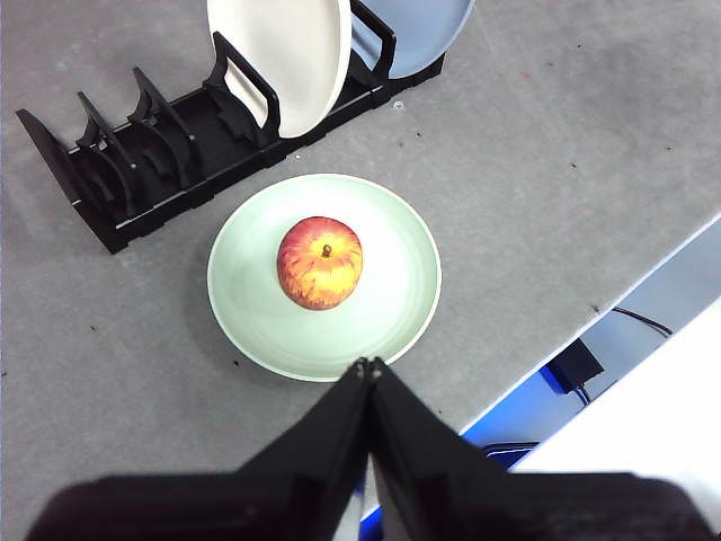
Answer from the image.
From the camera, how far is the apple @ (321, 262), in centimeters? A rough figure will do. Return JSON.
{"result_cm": 40}

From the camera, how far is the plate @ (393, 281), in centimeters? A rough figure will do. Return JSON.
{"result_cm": 46}

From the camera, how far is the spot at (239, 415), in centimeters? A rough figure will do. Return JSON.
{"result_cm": 41}

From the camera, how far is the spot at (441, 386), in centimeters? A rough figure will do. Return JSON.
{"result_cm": 43}

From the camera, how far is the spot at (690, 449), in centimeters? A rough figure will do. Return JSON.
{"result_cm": 42}

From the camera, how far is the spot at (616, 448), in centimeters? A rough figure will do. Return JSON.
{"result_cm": 41}

